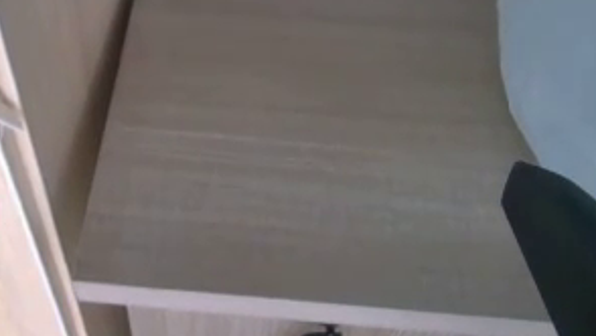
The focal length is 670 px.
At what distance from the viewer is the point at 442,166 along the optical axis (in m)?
0.510

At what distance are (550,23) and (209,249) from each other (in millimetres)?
292

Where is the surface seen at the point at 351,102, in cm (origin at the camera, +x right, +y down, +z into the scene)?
(4.0, -5.0, 53.7)

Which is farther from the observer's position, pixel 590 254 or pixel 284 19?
pixel 284 19

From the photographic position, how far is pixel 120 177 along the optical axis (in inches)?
18.07

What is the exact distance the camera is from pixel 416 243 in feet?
1.521

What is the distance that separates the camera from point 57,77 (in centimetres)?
42.8

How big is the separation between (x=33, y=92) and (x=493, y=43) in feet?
1.292

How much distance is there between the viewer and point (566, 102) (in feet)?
1.513

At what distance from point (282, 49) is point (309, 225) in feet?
0.569

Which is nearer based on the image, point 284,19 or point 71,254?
point 71,254

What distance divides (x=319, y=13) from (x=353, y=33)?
0.036 meters

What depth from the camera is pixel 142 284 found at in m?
0.412

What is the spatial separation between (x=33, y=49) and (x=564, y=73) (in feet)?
1.110

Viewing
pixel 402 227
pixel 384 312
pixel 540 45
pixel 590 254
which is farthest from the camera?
pixel 540 45

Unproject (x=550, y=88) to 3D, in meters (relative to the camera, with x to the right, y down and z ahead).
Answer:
(0.165, -0.052, 0.483)

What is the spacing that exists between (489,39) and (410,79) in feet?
0.301

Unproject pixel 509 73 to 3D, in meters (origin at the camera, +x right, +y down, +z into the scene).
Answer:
(0.155, -0.069, 0.537)

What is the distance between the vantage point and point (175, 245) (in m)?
0.432

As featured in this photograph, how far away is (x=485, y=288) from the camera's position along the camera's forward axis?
45.0 cm

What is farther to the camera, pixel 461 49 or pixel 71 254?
pixel 461 49

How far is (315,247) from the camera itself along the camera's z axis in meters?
0.448

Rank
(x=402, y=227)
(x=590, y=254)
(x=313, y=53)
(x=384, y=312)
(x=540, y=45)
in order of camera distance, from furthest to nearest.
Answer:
(x=313, y=53), (x=540, y=45), (x=402, y=227), (x=384, y=312), (x=590, y=254)
